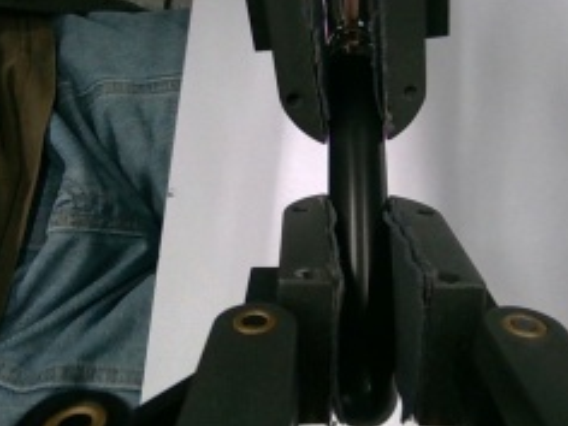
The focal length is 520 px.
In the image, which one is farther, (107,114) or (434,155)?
(107,114)

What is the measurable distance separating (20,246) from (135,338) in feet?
0.26

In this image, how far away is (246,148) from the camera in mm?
214

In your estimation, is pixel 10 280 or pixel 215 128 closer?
pixel 215 128

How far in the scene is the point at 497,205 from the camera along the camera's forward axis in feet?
0.63

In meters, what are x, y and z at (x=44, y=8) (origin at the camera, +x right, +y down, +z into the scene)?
(-0.164, -0.141, 0.361)

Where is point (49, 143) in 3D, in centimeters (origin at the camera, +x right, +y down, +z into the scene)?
(-13.9, -4.2, 31.4)

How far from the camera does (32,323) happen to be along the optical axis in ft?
0.95

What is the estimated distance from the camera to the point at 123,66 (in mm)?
344

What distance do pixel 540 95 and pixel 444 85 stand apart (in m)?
0.04

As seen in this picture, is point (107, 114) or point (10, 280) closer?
point (10, 280)

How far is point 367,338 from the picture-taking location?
0.09 metres

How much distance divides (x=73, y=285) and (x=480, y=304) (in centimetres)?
26.9

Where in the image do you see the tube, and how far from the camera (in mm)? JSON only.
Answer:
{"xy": [355, 160], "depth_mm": 98}

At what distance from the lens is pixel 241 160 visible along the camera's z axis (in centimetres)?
21.2

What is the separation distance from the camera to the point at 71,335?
0.29m

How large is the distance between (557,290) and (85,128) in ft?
0.92

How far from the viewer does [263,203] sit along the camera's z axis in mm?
205
